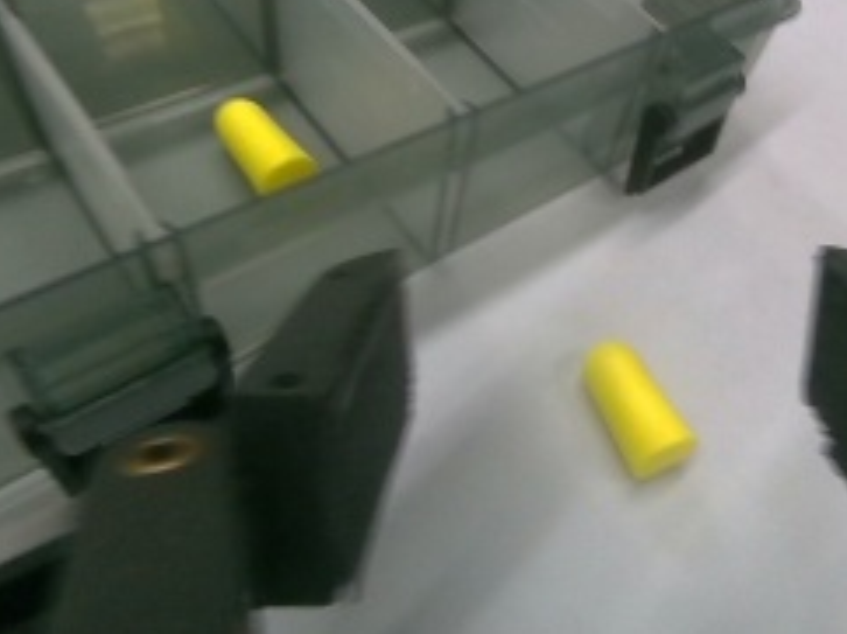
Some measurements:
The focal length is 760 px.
<question>Wider than 2.4 cm? I mean the small yellow plug.</question>
<answer>no</answer>
<question>longest dimension the small yellow plug
Give it in cm. Number only.</question>
<answer>2.5</answer>
<question>Report the depth value at the small yellow plug. Give it in cm. Number only.</question>
<answer>13.2</answer>
